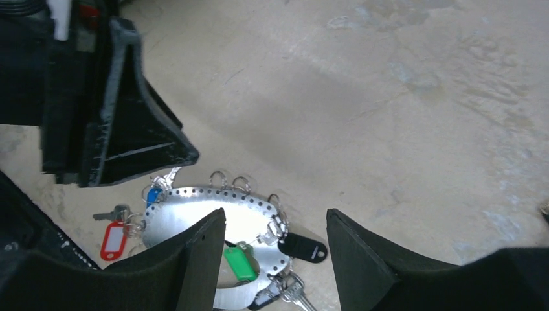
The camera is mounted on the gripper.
Input: Is the target, the red tag at (115, 238), left or right of where the fingers are?
Output: Left.
Input: Does aligning the hand with the green tag at (235, 256) involve moving right? Return a boolean.
Output: False
Input: Would a 90 mm advance of the TCP along its approach vector fall short of the red tag at (115, 238)? Return a boolean.
Output: False
Input: In this wrist-cam shot, is the black tag at (303, 249) right of the fingers? Return a boolean.
Output: True
Input: How far does the hand have to reach forward to get level with the black tag at (303, 249) (millimetres)?
Output: 38 mm.
Input: gripper pushed 70 mm where it points... still short of the green tag at (235, 256)? Return a boolean.
Output: False
